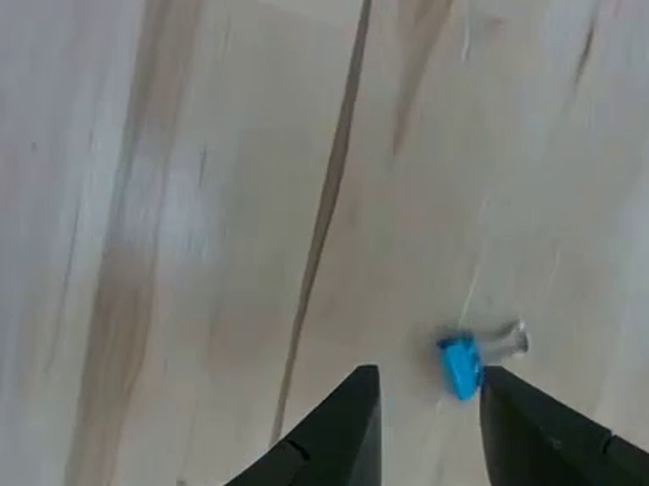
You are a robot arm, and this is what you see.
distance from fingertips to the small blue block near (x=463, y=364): 28 millimeters
